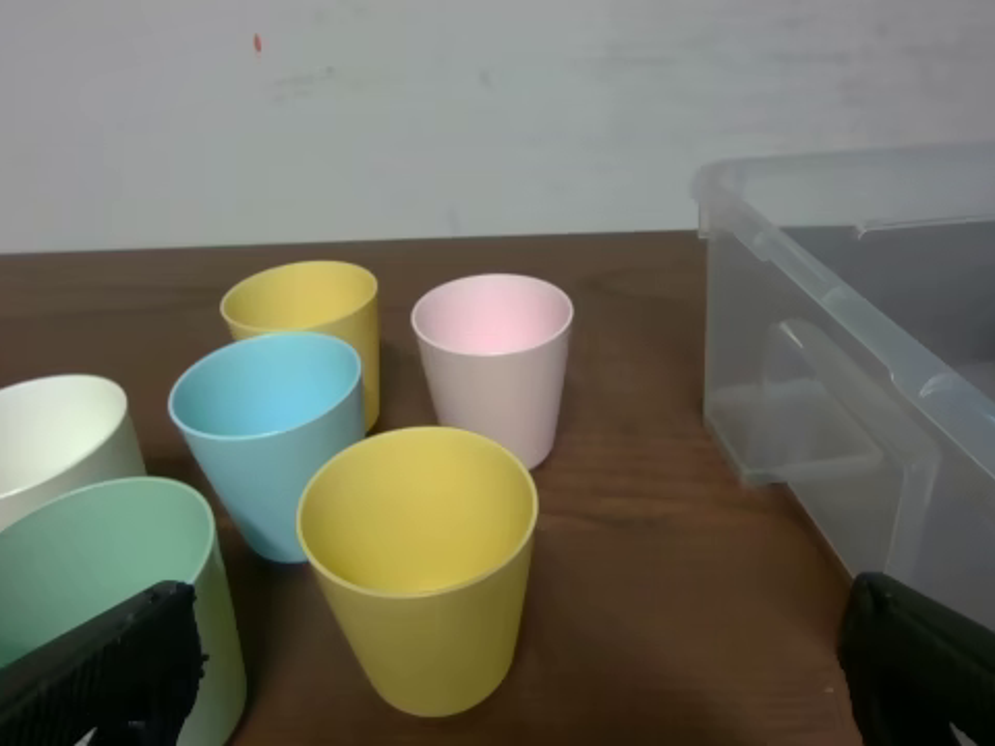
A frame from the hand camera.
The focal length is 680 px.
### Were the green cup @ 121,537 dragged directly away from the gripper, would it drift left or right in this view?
Left

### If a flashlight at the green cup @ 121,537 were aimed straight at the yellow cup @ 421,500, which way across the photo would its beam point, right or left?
Right

